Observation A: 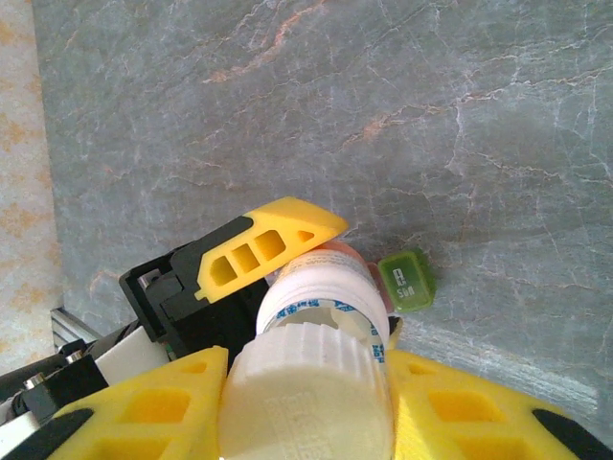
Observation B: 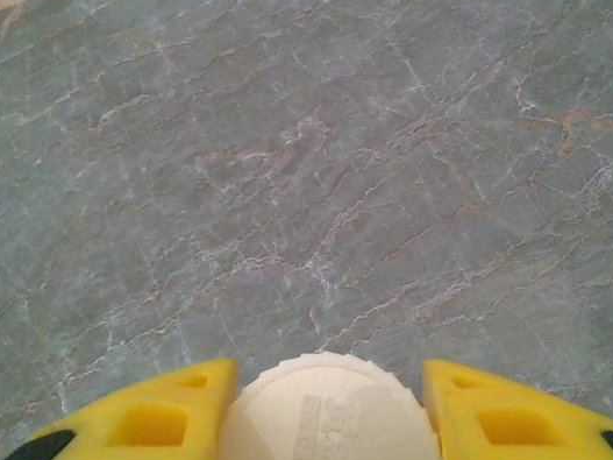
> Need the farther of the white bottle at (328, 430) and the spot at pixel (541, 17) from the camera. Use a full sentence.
Between the white bottle at (328, 430) and the spot at pixel (541, 17), the more distant from the lens is the spot at pixel (541, 17).
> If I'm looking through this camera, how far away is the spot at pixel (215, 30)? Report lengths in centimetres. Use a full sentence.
The camera sees the spot at pixel (215, 30) at a depth of 31.4 cm.
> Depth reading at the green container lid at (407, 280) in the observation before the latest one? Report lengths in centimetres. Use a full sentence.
Seen from the camera, the green container lid at (407, 280) in the observation before the latest one lies at a depth of 25.6 cm.
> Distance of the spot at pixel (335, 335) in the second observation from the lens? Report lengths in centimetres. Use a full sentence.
The distance from the camera to the spot at pixel (335, 335) in the second observation is 21.9 cm.
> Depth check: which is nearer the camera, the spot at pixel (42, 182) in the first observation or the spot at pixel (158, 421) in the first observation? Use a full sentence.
For the spot at pixel (42, 182) in the first observation versus the spot at pixel (158, 421) in the first observation, closer to the camera is the spot at pixel (158, 421) in the first observation.
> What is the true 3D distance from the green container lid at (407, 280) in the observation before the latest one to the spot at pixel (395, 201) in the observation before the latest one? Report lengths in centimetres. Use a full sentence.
Measured point to point, the green container lid at (407, 280) in the observation before the latest one and the spot at pixel (395, 201) in the observation before the latest one are 5.9 cm apart.
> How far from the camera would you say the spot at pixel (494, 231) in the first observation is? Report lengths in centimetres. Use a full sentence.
Looking through the camera, the spot at pixel (494, 231) in the first observation is about 24.2 cm away.
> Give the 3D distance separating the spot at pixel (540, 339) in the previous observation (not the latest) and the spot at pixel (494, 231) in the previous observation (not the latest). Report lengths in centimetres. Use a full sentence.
Taking depth into account, the spot at pixel (540, 339) in the previous observation (not the latest) and the spot at pixel (494, 231) in the previous observation (not the latest) are 7.5 cm apart.
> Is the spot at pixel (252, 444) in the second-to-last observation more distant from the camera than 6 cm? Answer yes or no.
Yes
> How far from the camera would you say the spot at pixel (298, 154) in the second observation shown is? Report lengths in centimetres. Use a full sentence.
The camera's distance to the spot at pixel (298, 154) in the second observation shown comes out to 26.1 cm.
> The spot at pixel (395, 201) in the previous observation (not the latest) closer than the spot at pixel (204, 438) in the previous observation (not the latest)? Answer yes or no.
No
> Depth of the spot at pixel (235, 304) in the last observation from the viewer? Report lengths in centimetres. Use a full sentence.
The spot at pixel (235, 304) in the last observation lies at roughly 23.8 cm from the camera.
